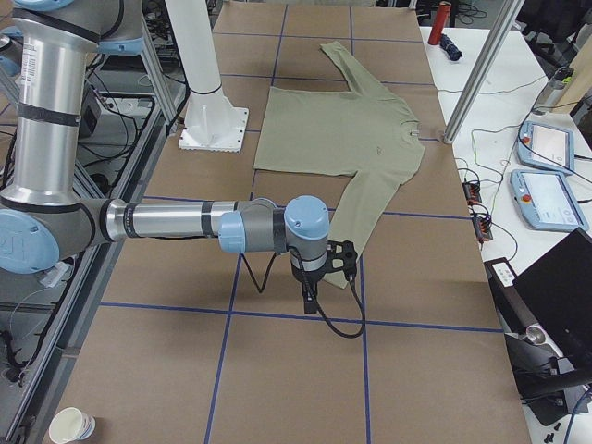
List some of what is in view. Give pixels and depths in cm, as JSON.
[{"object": "black laptop", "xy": [557, 289], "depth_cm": 86.6}, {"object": "aluminium frame post", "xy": [506, 17], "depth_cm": 101.6}, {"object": "grey water bottle", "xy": [560, 82], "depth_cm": 156.9}, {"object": "red bottle", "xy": [442, 15], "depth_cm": 194.3}, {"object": "orange black connector block", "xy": [473, 193], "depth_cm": 137.6}, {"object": "dark folded umbrella", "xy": [453, 53], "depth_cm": 197.0}]
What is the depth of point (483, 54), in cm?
113.3
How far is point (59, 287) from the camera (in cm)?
183.5
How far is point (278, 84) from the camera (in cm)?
169.3
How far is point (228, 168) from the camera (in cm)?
135.6
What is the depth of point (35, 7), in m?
0.49
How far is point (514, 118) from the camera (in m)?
1.70
